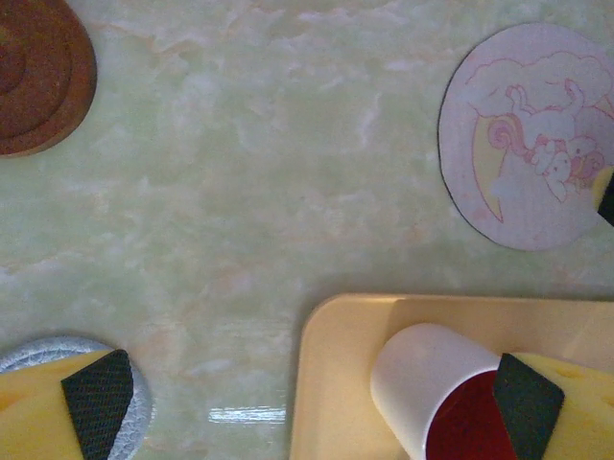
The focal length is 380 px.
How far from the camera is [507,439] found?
240mm

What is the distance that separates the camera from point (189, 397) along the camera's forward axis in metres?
0.26

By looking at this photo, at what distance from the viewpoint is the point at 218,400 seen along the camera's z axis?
10.32 inches

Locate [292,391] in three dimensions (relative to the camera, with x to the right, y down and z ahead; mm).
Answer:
(-11, 118, 273)

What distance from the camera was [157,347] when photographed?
0.25 meters

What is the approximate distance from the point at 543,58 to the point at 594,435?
0.32 metres

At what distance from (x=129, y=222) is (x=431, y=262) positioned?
0.710 feet

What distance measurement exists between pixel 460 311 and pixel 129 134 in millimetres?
268

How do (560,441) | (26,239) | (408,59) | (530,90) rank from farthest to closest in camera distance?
(530,90)
(408,59)
(26,239)
(560,441)

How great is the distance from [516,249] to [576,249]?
0.06 m

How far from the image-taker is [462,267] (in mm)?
295

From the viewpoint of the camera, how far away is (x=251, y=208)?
256 millimetres

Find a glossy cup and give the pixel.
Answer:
(413, 379)

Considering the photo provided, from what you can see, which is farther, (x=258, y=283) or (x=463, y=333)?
(x=463, y=333)

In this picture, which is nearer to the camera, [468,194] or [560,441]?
[560,441]

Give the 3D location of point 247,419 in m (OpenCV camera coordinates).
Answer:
(-0.042, 0.136, 0.268)

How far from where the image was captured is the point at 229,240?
25.5cm

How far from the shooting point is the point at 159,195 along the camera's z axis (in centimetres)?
24.3
